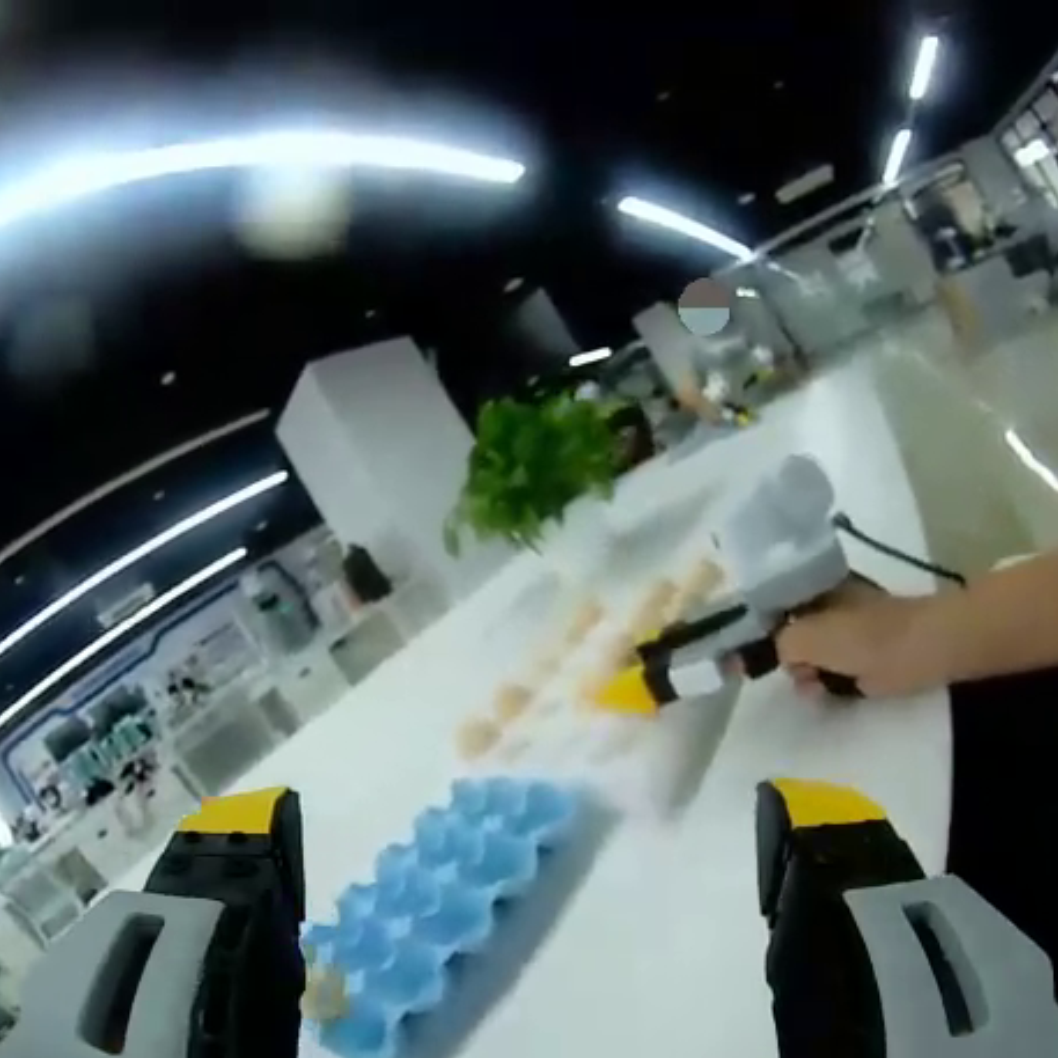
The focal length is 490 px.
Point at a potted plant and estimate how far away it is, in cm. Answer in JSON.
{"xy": [540, 461], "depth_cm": 80.1}
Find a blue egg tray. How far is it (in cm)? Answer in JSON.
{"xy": [475, 850], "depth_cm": 28.0}
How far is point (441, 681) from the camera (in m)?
0.784
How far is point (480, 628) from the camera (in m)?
0.968
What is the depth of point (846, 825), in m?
0.074
